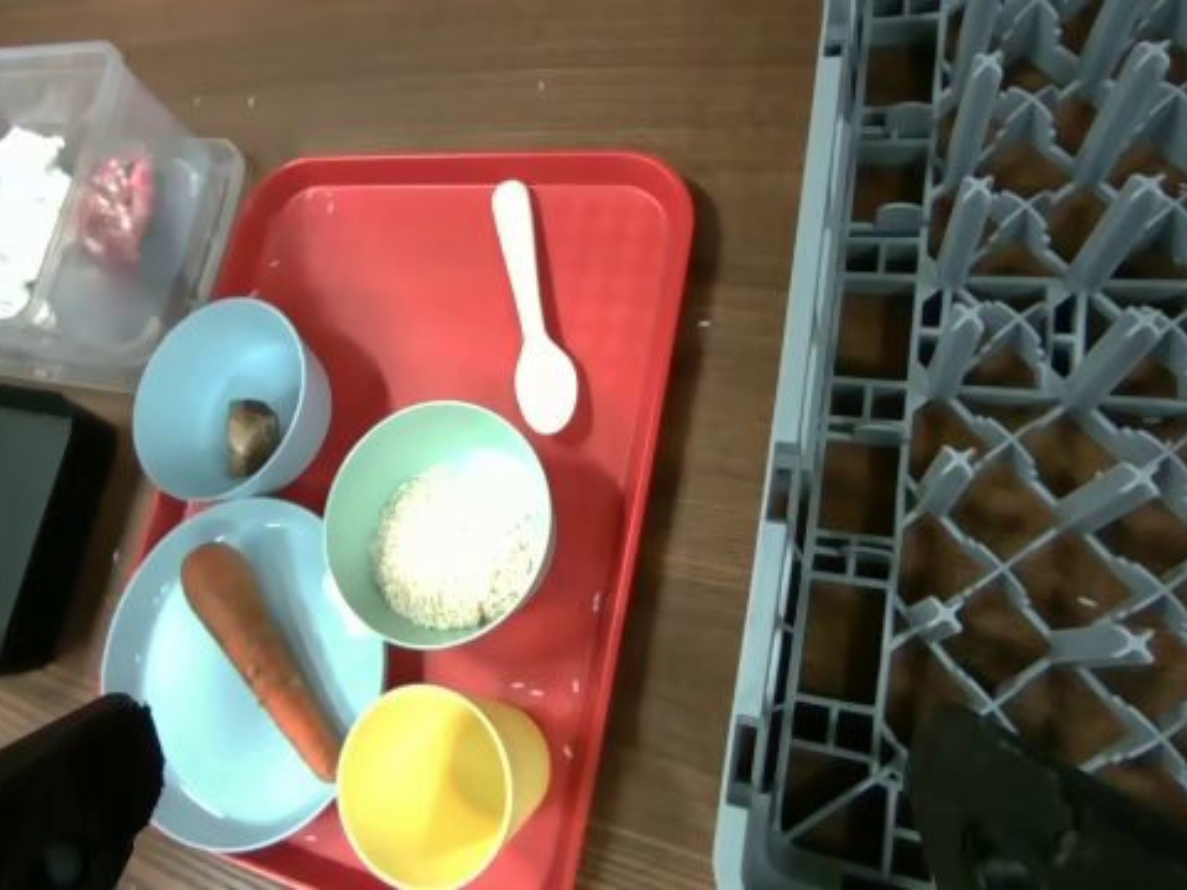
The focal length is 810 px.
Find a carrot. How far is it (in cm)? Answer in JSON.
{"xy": [216, 572], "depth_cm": 42.9}
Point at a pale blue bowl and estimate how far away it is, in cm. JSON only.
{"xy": [231, 357], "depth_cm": 47.3}
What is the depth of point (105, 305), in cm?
48.4
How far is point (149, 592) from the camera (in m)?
0.466
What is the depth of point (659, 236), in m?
0.430
